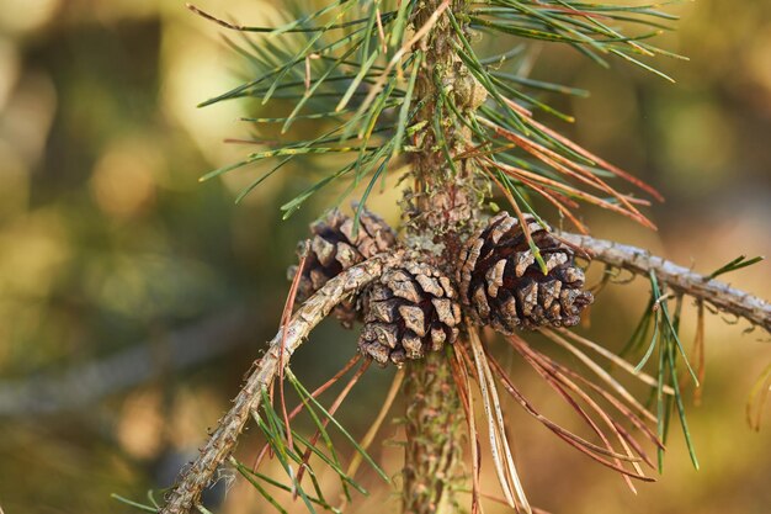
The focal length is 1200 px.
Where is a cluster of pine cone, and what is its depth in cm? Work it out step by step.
Location: (437, 296)
Endpoints: (290, 274), (590, 293)
Size in the image = sqrt((590 - 290)^2 + (293 - 274)^2) = 301 px
True size: about 9.7 cm
Distance = focal length * true size / size in the image = 1200 * 9.7 / 301 = 38.7 cm
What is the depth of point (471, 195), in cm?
40.8
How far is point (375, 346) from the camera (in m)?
0.387
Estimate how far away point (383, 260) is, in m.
0.400
